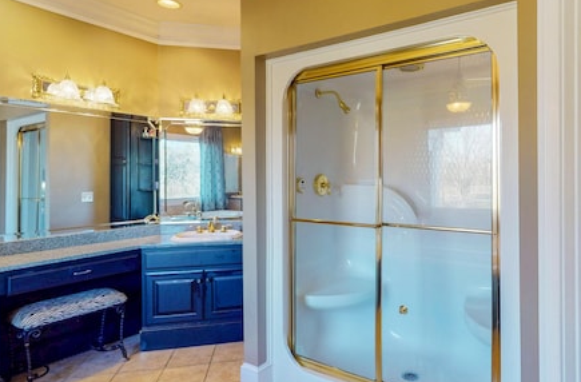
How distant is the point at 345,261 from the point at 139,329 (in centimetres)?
190

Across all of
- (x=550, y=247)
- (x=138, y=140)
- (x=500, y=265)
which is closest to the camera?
(x=550, y=247)

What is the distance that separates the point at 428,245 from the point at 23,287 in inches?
100

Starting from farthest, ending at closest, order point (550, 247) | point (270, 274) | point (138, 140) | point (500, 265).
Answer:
point (138, 140) → point (270, 274) → point (500, 265) → point (550, 247)

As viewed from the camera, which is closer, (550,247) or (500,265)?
(550,247)

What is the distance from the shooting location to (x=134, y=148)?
3.20 metres

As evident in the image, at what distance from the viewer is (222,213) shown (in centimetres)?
347

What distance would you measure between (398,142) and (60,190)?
8.23ft

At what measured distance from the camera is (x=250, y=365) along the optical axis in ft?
7.60

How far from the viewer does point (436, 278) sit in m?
2.47

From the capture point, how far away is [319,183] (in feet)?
8.71

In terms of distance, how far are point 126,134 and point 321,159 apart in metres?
1.71

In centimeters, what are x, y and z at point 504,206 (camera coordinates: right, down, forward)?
(89, 6, 158)

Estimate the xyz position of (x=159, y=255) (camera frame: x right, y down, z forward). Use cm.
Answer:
(-100, 49, 287)

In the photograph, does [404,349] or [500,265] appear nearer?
[500,265]

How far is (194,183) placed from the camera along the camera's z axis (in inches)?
135

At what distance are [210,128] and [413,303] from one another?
7.35 feet

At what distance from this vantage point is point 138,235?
10.7 feet

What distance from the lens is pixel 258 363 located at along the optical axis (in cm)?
230

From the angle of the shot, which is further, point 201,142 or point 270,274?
point 201,142

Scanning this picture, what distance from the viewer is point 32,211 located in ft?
8.74

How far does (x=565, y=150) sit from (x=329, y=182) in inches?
61.6

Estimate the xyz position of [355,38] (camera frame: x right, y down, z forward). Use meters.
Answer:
(0.34, -0.80, 1.93)
